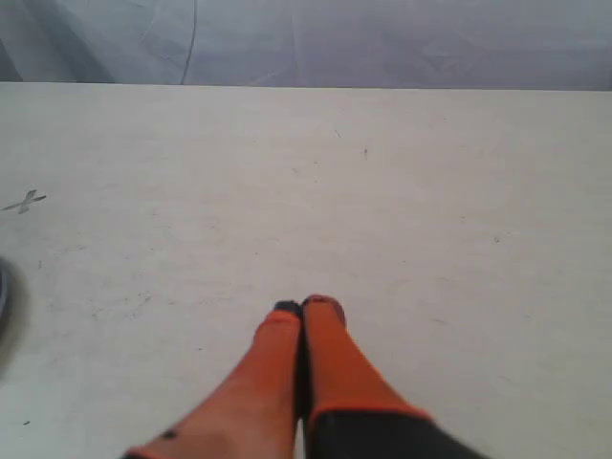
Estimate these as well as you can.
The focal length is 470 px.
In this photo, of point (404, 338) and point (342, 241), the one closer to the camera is point (404, 338).
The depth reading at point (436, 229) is 15.9 in.
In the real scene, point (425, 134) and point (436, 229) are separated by 7.0 in, point to point.
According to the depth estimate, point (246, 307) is 13.8 in from the camera.
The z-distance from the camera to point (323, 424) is 2.7 in.
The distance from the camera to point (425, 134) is 21.5 in.
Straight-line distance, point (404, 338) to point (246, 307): 4.6 in.
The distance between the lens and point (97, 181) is 20.4 in.
